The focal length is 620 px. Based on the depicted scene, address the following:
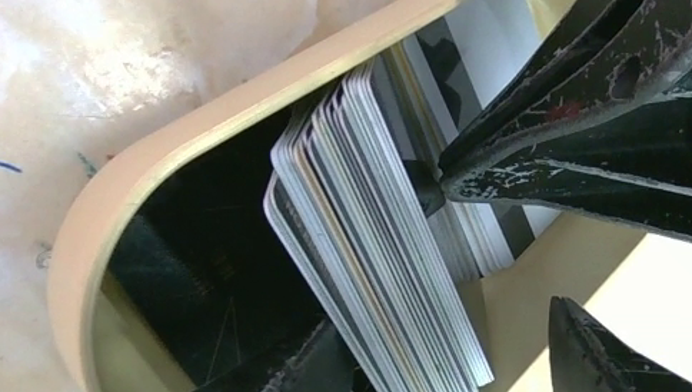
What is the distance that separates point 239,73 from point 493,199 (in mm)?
77

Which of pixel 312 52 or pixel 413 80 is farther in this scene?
pixel 413 80

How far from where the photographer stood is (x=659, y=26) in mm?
102

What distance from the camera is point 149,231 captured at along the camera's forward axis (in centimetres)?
14.2

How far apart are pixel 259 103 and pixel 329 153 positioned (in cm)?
2.2

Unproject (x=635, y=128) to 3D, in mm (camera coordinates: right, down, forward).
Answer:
(66, -16, 134)

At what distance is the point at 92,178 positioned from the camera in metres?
0.147

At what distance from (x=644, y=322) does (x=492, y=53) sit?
0.545 feet

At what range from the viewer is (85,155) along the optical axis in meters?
0.146

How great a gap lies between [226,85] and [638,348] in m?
0.228

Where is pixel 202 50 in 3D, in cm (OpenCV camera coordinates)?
(-3.3, -3.4, 15.8)

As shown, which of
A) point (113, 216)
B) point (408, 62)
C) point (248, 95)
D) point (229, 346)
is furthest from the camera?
point (408, 62)

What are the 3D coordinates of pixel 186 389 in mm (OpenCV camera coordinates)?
(-35, 44, 144)

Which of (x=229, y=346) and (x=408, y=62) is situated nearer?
(x=229, y=346)

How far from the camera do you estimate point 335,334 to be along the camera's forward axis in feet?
0.415

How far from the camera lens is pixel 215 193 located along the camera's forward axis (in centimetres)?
15.0

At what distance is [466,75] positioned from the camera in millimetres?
190

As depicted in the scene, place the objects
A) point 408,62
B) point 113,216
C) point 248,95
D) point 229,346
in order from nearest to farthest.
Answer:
point 113,216
point 248,95
point 229,346
point 408,62

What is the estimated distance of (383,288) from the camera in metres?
0.144

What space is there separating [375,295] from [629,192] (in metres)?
0.074

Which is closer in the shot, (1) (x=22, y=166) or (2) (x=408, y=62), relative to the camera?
(1) (x=22, y=166)

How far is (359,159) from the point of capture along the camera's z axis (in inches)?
5.51

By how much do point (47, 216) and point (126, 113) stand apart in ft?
0.091
